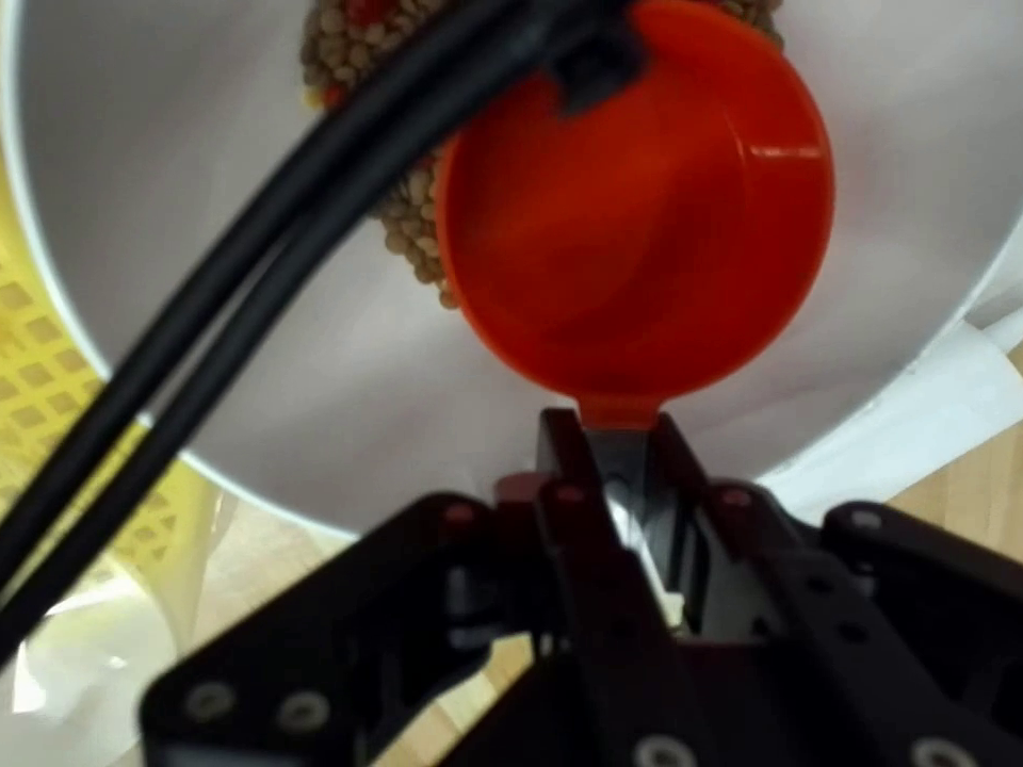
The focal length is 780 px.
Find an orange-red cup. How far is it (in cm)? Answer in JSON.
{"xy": [635, 214], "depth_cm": 18.4}
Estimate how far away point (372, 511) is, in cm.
17.0
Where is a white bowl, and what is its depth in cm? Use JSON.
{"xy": [374, 413], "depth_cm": 18.2}
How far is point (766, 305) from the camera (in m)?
0.171
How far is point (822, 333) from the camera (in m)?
0.180
